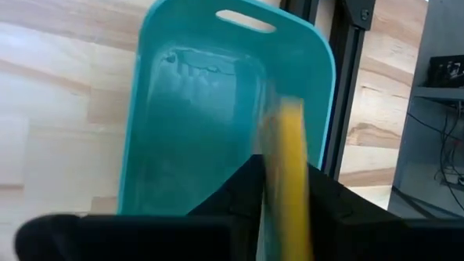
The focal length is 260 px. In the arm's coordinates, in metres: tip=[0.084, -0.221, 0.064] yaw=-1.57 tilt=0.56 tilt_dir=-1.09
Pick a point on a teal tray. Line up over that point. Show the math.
Teal tray: pixel (214, 64)
Where the gripper would land: (214, 137)
Offset right in the image ≈ 0.000 m
Offset up in the image ≈ 0.048 m
Image right, in the arm's axes = (cos(yaw), sin(yaw)) = (cos(-1.57), sin(-1.57)) = (0.001, -1.000)
Image up, in the arm's axes = (-sin(yaw), cos(yaw)) = (1.000, 0.001)
Move = offset right × image right + offset up × image up = 0.000 × (0.001, -1.000) + 0.048 × (1.000, 0.001) = (0.048, 0.000) m
Target = tip + move = (0.084, -0.221) + (0.048, 0.000) = (0.132, -0.221) m
Length of the move = √(0.048² + 0.000²) = 0.048 m
Lined up before the move (within 0.02 m)? 0.048 ≥ 0.02, so no
